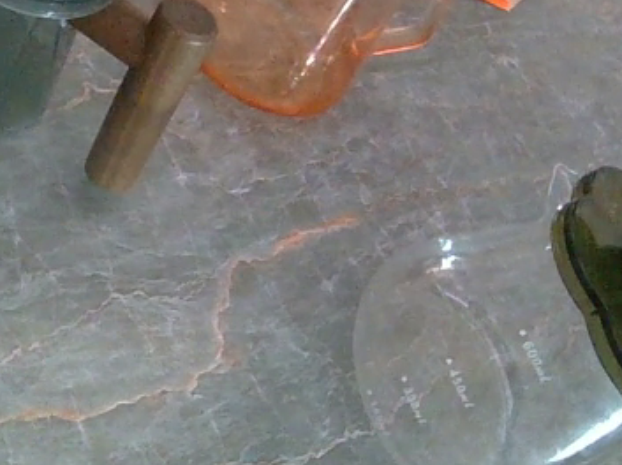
Gripper needs to face the brown wooden handle at pixel (150, 90). What's the shift across and up/down? (in metres) Use signs: + is right and up.
[-0.042, 0.001]

gripper pushed 0.07 m where it points... still short of the brown wooden handle at pixel (150, 90)?
Yes.

